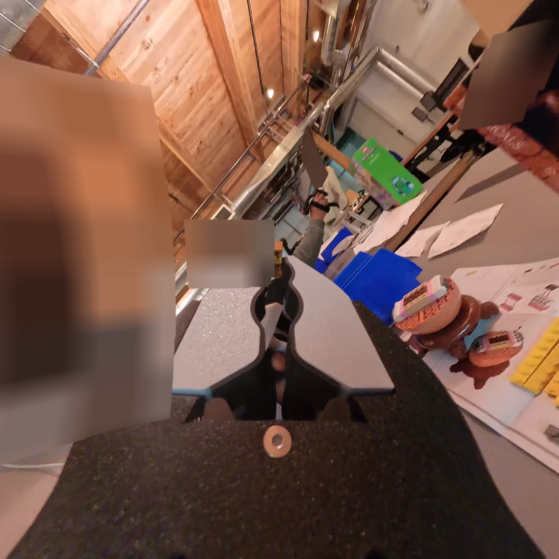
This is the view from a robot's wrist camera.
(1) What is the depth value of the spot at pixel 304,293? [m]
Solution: 0.10
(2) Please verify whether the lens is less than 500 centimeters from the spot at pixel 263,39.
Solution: yes
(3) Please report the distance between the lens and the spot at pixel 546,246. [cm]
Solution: 26
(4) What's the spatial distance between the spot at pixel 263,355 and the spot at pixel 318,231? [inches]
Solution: 39
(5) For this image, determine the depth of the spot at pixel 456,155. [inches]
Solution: 95
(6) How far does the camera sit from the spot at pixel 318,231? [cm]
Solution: 101
